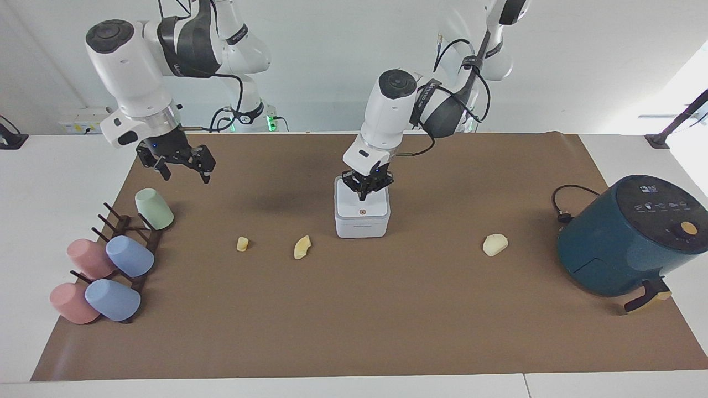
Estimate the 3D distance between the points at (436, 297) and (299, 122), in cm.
143.8
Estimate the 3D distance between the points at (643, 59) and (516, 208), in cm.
143.0
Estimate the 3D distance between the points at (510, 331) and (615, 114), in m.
1.889
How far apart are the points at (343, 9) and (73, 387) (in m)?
1.570
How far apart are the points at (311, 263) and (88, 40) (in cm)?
66.4
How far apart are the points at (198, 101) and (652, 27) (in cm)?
230.4
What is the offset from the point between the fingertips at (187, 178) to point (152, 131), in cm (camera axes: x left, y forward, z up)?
-2.1, -17.3, 7.5
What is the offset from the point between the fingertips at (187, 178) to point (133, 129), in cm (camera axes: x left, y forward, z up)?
-0.1, -19.4, 7.5
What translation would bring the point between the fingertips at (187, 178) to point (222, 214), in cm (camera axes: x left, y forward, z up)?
1.7, 24.8, -9.3
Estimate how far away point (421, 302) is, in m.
0.885
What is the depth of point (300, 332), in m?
0.837
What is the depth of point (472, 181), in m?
1.122
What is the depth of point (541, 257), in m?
0.968
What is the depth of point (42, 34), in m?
1.524
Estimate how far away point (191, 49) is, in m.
0.583
